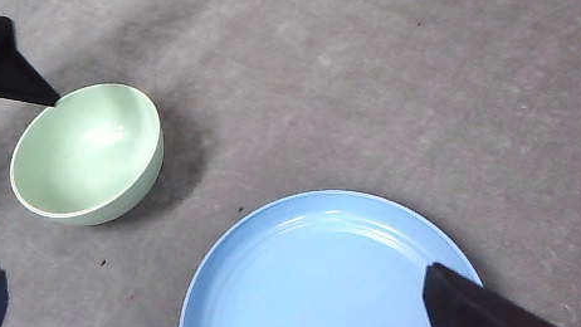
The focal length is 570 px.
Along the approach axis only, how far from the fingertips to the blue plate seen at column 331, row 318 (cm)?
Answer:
21.3 cm
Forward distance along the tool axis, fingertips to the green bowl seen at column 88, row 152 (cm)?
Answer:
39.8 cm
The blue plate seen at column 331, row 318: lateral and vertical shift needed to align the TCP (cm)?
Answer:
7.8 cm right and 17.7 cm down
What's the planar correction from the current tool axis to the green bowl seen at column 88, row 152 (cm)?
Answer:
12.1 cm left and 12.9 cm down
